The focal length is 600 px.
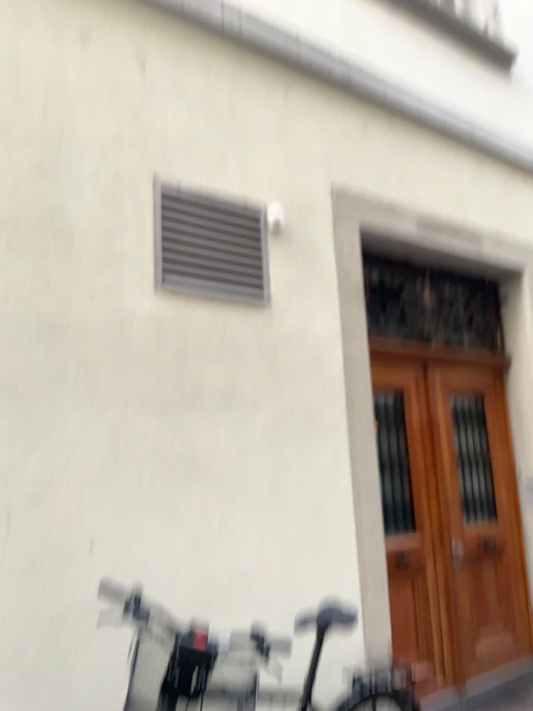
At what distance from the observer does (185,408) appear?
2.49 metres

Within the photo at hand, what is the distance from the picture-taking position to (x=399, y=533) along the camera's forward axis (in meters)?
3.54

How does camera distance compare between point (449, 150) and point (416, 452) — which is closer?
point (416, 452)

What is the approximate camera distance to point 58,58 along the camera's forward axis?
2.44 m

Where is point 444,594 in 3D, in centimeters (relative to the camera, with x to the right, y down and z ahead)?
(106, 145, 362)

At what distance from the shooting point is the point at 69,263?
2307mm

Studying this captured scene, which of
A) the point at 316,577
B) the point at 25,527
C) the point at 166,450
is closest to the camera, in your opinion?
the point at 25,527

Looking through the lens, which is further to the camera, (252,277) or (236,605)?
(252,277)

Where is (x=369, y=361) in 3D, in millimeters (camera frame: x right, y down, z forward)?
(605, 45, 3580)

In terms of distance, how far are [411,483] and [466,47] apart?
125 inches

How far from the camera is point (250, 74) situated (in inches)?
121

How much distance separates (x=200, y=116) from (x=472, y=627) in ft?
10.9

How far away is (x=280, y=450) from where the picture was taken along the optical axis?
274 centimetres

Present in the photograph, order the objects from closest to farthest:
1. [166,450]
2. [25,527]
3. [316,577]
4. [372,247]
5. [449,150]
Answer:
[25,527], [166,450], [316,577], [372,247], [449,150]

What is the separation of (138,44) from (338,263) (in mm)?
1397

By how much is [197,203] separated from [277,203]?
1.57ft

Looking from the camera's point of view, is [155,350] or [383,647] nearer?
[155,350]

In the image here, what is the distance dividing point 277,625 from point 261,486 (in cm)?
59

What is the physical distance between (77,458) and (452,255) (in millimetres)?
2827

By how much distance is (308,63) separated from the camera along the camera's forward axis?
3268mm

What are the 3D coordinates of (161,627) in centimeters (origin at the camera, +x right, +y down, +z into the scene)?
(-40, 102, 224)

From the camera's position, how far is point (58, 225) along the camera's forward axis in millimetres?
2307

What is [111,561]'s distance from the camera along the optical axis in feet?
7.18
